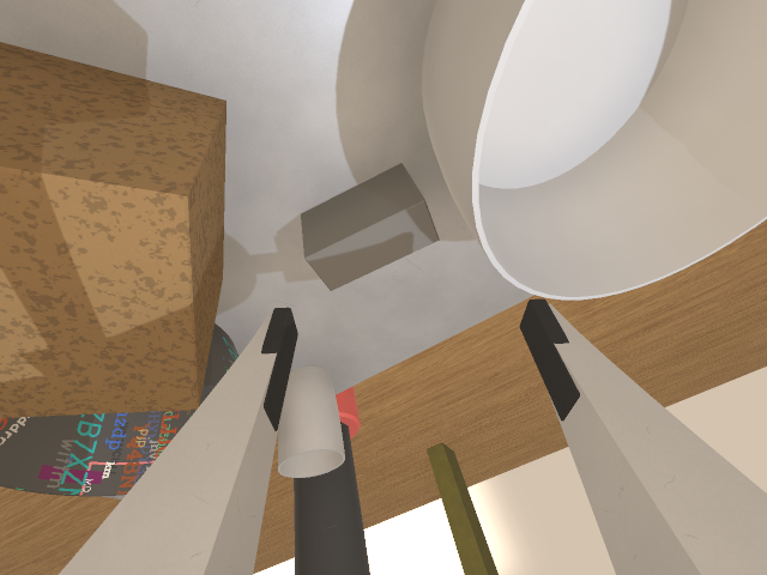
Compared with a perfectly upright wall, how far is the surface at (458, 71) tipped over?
4 deg
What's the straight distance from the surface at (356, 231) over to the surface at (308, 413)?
0.181 meters
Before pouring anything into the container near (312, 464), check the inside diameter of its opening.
0.051 meters
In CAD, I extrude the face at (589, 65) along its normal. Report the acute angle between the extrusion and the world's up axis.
0 deg
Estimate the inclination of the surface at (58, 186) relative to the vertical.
89 deg
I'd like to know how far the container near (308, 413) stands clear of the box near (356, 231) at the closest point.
0.138 meters
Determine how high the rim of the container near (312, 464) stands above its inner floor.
0.077 meters
